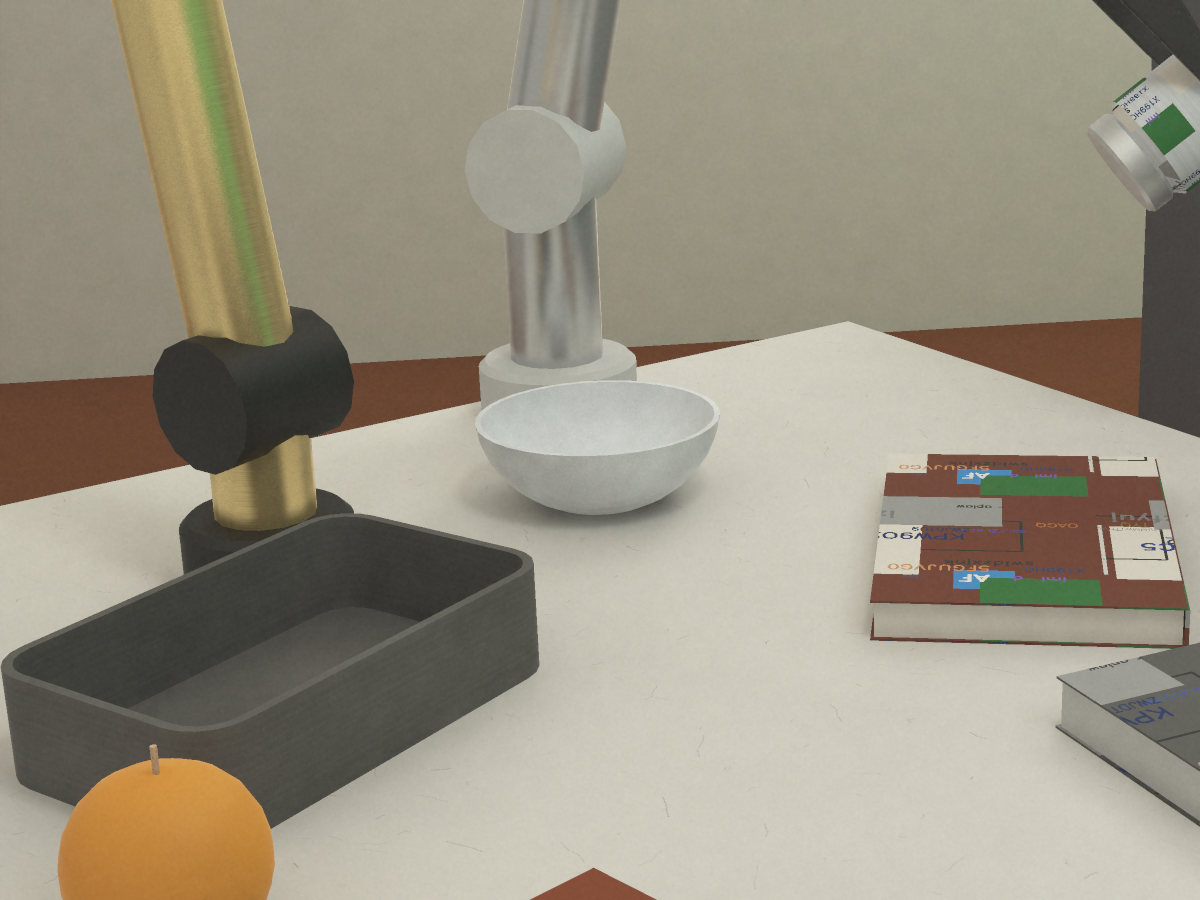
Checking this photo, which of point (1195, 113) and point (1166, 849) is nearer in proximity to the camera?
point (1166, 849)

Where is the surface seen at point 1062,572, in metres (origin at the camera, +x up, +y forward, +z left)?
(-0.056, 0.990, -0.211)

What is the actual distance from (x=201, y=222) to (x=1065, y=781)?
463 mm

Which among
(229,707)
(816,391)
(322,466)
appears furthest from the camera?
(816,391)

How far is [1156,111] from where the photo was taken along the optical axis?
3.664 feet

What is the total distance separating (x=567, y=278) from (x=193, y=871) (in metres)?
0.613

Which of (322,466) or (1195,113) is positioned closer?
(1195,113)

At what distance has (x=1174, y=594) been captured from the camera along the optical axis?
3.151 ft

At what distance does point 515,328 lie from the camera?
1285 mm

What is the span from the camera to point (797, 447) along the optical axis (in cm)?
123.3

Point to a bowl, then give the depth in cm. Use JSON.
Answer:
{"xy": [598, 431], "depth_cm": 121.3}

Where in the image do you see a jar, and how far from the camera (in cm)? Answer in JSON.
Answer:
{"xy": [1154, 135], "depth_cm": 111.5}

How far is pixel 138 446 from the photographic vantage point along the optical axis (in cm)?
360.6

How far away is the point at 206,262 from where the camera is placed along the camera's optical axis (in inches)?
39.70

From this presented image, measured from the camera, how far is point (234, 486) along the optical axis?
3.403ft

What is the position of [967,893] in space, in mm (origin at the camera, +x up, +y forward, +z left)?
(-156, 765, -130)

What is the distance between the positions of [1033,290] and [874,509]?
118.79 inches

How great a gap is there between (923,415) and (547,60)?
11.90 inches

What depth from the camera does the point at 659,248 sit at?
13.086ft
